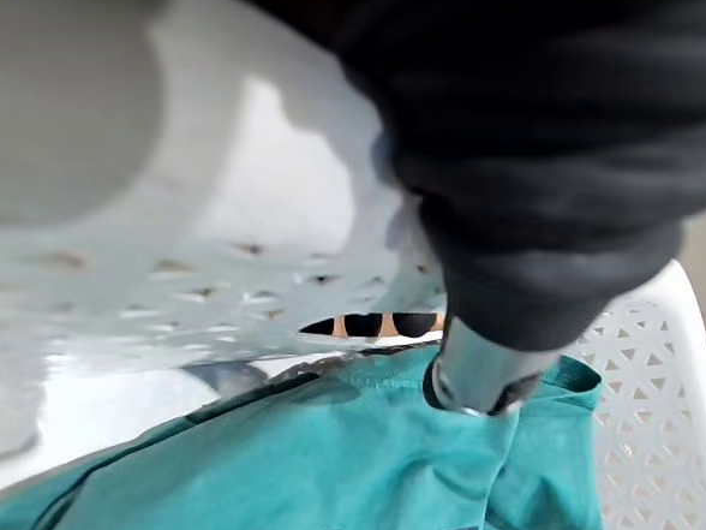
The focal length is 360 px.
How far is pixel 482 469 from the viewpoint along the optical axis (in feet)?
0.519

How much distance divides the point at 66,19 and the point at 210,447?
14.1 centimetres

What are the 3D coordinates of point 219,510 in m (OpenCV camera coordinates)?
(-0.049, 0.090, 0.129)

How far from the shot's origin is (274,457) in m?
0.142

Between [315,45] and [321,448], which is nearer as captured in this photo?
[315,45]

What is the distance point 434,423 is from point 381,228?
0.136 metres

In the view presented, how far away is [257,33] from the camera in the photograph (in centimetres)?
3.9

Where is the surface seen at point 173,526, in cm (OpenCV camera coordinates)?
(-6.3, 9.1, 12.2)

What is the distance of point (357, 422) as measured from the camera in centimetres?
16.0

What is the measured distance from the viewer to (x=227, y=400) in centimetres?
16.1

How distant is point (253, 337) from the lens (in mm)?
114

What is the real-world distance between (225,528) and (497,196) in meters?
0.147

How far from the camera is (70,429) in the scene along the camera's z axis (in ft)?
0.464

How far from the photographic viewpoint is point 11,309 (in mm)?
65

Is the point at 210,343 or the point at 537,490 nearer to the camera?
the point at 210,343

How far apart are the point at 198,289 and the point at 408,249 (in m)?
0.043

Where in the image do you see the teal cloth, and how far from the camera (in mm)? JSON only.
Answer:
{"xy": [321, 477], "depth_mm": 147}

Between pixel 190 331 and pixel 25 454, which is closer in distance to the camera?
pixel 190 331
